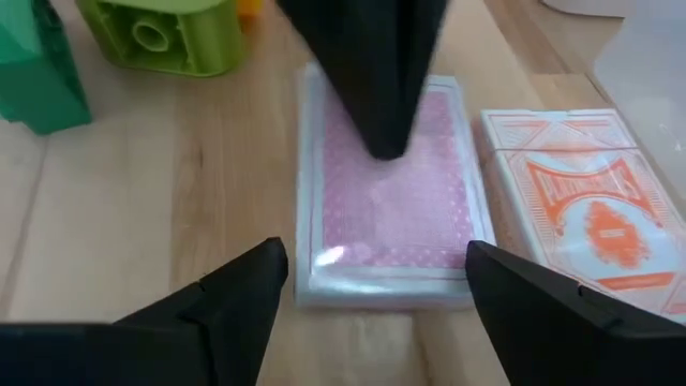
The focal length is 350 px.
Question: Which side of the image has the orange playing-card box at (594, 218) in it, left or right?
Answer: right

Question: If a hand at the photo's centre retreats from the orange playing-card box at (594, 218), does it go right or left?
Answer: left

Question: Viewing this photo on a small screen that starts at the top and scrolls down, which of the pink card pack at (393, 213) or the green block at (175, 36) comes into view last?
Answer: the pink card pack

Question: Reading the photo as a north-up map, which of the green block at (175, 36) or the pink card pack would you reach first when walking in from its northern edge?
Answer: the green block

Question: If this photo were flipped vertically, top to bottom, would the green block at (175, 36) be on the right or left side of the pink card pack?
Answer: left

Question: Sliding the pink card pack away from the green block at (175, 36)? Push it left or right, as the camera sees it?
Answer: right

